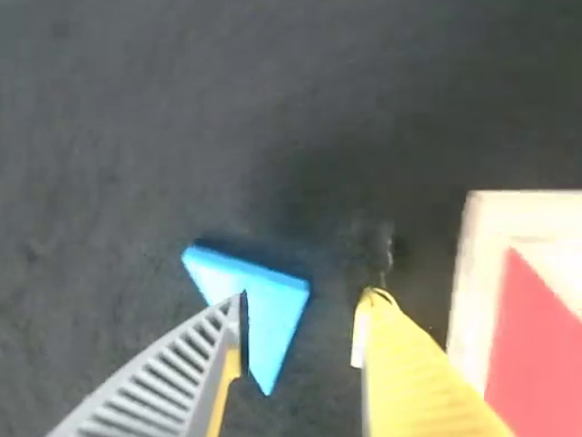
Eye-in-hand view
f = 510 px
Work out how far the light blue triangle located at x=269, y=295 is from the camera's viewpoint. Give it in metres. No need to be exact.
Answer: 0.14 m
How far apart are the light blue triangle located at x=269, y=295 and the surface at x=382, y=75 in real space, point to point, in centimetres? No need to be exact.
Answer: 6 cm
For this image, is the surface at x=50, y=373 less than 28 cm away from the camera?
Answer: yes
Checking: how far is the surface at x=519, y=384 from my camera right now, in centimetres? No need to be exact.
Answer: 15 cm
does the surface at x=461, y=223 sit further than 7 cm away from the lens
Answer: yes
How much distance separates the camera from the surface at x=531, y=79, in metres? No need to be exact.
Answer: 0.13 m
